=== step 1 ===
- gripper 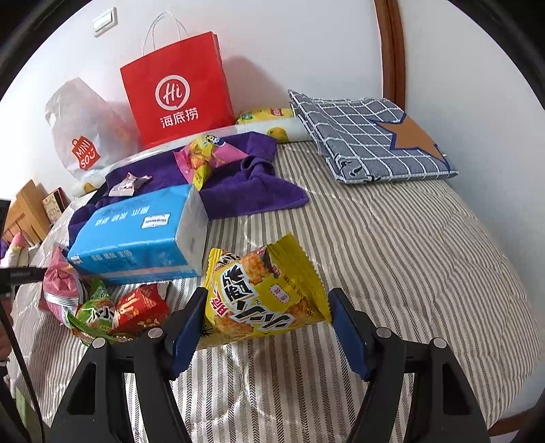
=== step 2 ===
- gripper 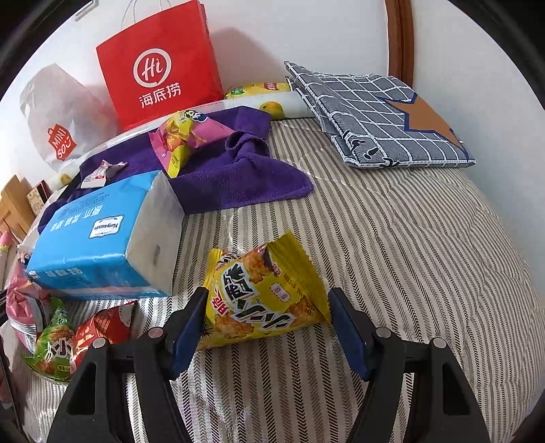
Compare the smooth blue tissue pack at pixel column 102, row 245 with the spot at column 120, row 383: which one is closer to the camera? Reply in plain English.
The spot at column 120, row 383 is in front.
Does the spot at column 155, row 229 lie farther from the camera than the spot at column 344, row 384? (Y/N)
Y.
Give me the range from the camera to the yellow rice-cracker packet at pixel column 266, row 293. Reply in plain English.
Approximately 3.5 inches.
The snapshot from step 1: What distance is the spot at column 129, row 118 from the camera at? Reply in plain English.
It's about 16.2 inches away.
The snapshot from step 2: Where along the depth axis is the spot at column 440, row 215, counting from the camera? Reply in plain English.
The depth is 6.1 inches.
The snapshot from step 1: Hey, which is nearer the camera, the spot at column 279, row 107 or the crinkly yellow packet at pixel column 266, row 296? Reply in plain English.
Pretty sure it's the crinkly yellow packet at pixel column 266, row 296.
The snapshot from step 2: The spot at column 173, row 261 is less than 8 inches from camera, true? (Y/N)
Y.
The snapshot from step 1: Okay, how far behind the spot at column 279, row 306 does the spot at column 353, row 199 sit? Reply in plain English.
6.2 inches farther.
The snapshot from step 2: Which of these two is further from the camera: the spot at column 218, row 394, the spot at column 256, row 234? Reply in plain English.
Farther: the spot at column 256, row 234
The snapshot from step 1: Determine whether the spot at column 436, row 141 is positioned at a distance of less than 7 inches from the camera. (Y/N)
N.
